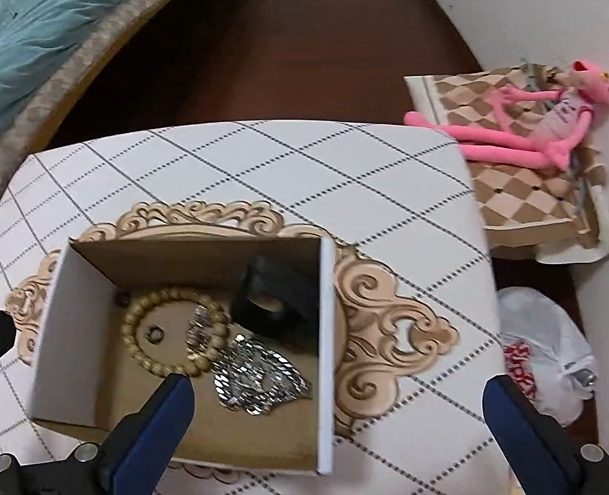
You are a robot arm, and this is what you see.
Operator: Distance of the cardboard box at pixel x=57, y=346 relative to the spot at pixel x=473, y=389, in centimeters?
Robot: Around 27.9 centimeters.
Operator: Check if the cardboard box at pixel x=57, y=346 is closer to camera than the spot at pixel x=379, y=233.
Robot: Yes.
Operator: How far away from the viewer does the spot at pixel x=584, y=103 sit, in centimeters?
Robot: Around 46.0 centimeters.
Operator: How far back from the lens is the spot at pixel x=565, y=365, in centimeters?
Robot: Around 43.3 centimeters.
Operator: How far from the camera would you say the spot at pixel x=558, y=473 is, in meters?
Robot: Around 0.051 meters.
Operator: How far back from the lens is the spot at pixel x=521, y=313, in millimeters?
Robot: Around 550 millimeters.
